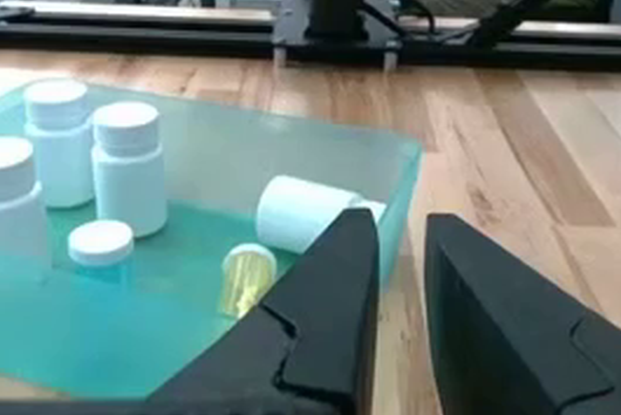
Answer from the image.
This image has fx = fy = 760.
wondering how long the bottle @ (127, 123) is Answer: 78 mm.
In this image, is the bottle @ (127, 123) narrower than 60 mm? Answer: Yes.
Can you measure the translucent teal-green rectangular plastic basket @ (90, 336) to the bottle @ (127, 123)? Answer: 145 mm.
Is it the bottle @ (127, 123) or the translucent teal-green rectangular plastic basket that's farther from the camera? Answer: The bottle.
